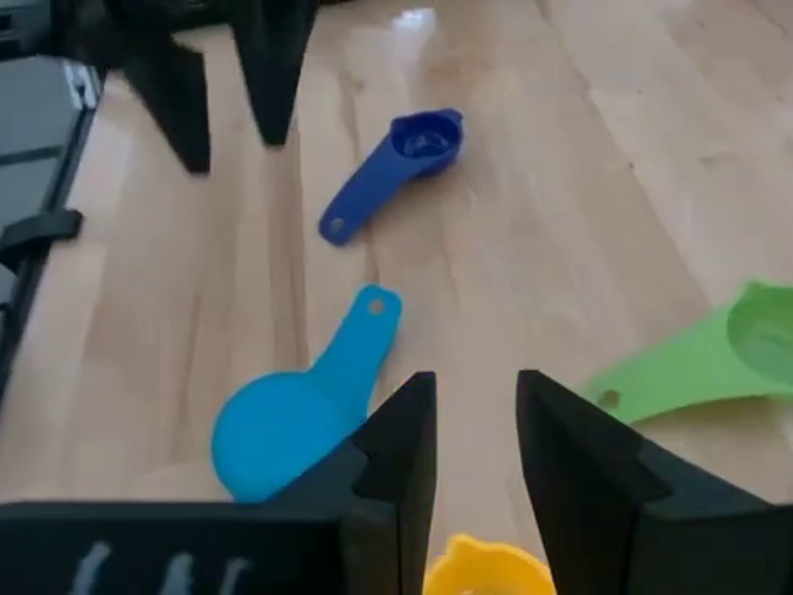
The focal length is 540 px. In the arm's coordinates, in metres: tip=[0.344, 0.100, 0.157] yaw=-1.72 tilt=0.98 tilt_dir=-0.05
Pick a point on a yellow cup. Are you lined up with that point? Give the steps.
Yellow cup: at (479, 569)
Spot straight below the gripper: (493, 534)
Gap right in the picture: about -0.006 m
Gap up in the picture: about -0.012 m
Picture right, in the arm's axes = (cos(yaw), sin(yaw)) = (cos(-1.72), sin(-1.72)) = (-0.149, -0.989)
Picture up, in the arm's axes = (-sin(yaw), cos(yaw)) = (0.989, -0.149)
Move = gap right * picture right + gap up * picture up = -0.006 * (-0.149, -0.989) + (-0.012) * (0.989, -0.149) = (-0.011, 0.008) m
Goal = tip + move = (0.344, 0.100) + (-0.011, 0.008) = (0.333, 0.108) m
Distance to move = sqrt((-0.011)^2 + 0.008^2) = 0.014 m
Lined up (within 0.02 m)? 0.014 < 0.02, so yes
